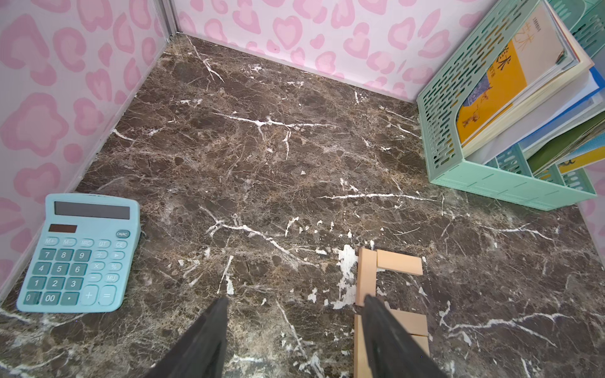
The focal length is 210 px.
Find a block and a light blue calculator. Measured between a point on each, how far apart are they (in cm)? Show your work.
Block: at (389, 260), depth ≈ 38.2 cm
Light blue calculator: at (76, 278), depth ≈ 27.7 cm
Offset across the image ≈ 45.7 cm
Depth offset = 38.2 - 27.7 = 10.5 cm
Total distance = √(offset across the image² + depth offset²) = √(45.7² + 10.5²) = 46.9 cm
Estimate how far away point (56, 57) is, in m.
0.310
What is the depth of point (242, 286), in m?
0.331
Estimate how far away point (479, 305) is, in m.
0.394
